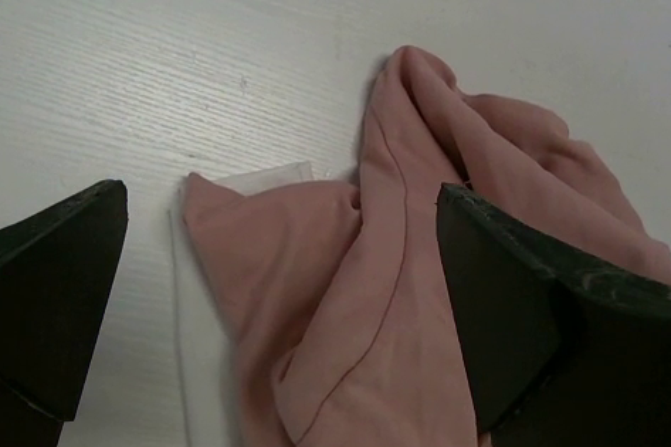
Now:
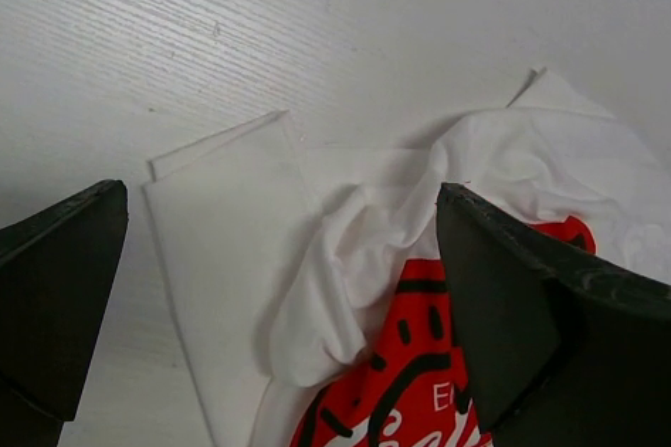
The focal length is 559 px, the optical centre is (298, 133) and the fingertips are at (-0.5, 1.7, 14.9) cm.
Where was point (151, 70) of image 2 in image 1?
[189, 121]
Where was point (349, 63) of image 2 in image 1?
[363, 102]
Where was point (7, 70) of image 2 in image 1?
[66, 129]
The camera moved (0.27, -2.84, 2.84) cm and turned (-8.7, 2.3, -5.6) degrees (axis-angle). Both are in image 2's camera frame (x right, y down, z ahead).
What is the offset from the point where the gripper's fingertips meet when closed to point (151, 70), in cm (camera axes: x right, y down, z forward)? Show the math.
Same point in image 1: (189, 121)
Lens distortion: small
Without the rotation = (189, 121) rotated by (8.7, -2.3, 5.6) degrees = (169, 23)
Shift in y = 23 - 70 = -47 px
Pixels from centre = 23 - 133 = -110 px
Depth = (focal length · move down - pixels from centre · move ahead) / shift = (559 · (-2.84) - (-110) · 2.84) / (-47) = (-1587.56 - (-312.4)) / (-47) = -1275.16 / (-47) = 27.1 cm
Right of the camera = (x - centre x) · depth / focal length = (151 - 298) · 27.1 / 559 = -7.1 cm
Down from the camera = (y - centre y) · depth / focal length = (70 - 133) · 27.1 / 559 = -3.1 cm
Offset = (right, down, depth) - fingertips = (-7.1, -3.1, 27.1) - (-0.5, 1.7, 14.9) = (-6.6, -4.8, 12.2) cm
Between the fingers? no
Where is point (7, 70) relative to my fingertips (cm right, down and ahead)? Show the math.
Same point in image 1: (66, 129)
Lens distortion: small
Without the rotation = (66, 129) rotated by (8.7, -2.3, 5.6) degrees = (41, 18)
Shift in y = 18 - 70 = -52 px
Pixels from centre = 18 - 133 = -115 px
Depth = (focal length · move down - pixels from centre · move ahead) / shift = (559 · (-2.84) - (-115) · 2.84) / (-52) = (-1587.56 - (-326.6)) / (-52) = -1260.96 / (-52) = 24.2 cm
Right of the camera = (x - centre x) · depth / focal length = (7 - 298) · 24.2 / 559 = -12.6 cm
Down from the camera = (y - centre y) · depth / focal length = (70 - 133) · 24.2 / 559 = -2.7 cm
Offset = (right, down, depth) - fingertips = (-12.6, -2.7, 24.2) - (-0.5, 1.7, 14.9) = (-12.1, -4.4, 9.3) cm
Between the fingers? no
